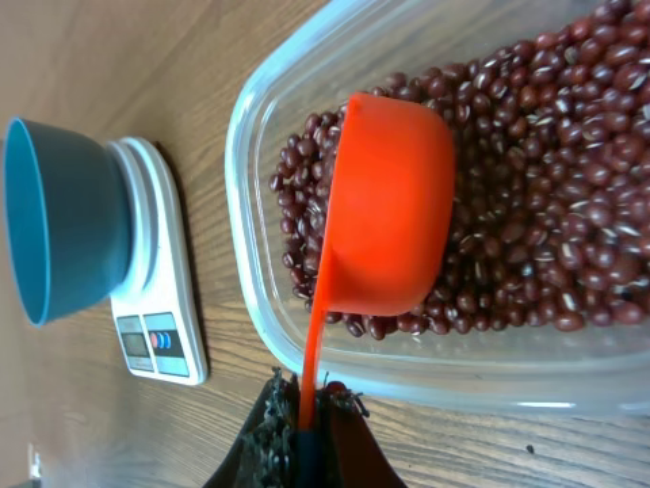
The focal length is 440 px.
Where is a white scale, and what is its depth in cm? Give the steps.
Location: (152, 298)
Endpoints: (125, 137), (166, 380)
Apparent span = √((166 − 125)² + (380 − 137)²) = 246 px
Real span ≈ 21.3 cm
Depth = focal length × real span / apparent span = 440 × 21.3 / 246 = 38.1 cm
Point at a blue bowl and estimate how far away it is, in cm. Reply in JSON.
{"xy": [65, 190], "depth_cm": 30.1}
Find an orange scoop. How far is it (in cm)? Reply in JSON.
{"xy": [393, 183], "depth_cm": 10.4}
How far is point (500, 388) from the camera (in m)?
0.103
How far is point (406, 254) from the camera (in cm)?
10.5
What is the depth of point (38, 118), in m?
0.728
